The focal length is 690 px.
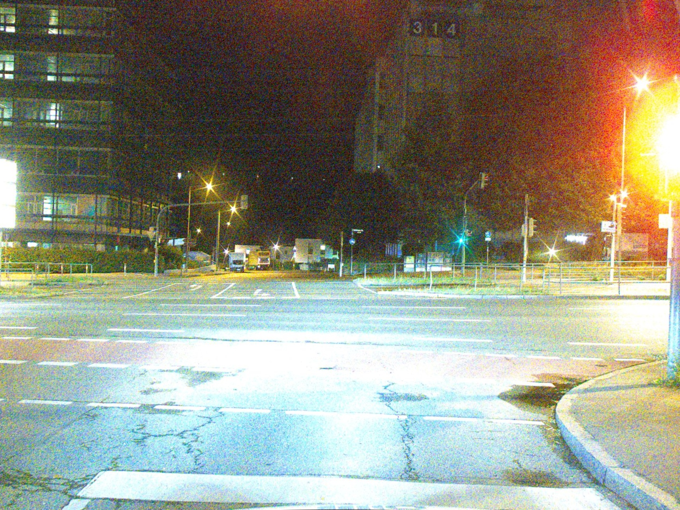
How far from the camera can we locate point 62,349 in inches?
420

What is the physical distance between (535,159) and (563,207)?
4.23m

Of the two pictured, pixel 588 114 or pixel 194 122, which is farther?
pixel 588 114

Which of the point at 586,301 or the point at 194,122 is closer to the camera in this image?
the point at 586,301

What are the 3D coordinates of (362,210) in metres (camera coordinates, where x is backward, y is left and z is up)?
(-58.13, -1.91, 3.57)

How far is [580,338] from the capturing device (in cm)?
1380

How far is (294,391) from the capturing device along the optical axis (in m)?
7.81

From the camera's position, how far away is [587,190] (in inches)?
1980

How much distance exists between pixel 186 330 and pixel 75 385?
5.80 metres

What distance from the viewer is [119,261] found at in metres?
55.0

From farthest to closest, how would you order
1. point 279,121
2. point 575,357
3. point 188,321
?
point 279,121, point 188,321, point 575,357

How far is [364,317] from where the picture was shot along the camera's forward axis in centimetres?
1702

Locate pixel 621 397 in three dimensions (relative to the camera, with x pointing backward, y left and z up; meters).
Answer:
(-7.79, -3.18, -1.54)

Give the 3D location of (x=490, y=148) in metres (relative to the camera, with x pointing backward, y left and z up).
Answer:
(-54.45, -11.95, 8.01)

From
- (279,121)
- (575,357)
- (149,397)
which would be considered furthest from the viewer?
(279,121)

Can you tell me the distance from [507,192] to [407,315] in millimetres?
37739

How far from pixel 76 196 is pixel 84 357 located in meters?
52.5

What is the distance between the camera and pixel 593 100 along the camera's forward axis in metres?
49.8

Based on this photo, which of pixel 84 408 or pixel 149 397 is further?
pixel 149 397

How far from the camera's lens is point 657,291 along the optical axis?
993 inches

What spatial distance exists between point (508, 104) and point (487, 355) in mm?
45985

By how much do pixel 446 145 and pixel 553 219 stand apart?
983cm

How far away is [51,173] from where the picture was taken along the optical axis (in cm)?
5879
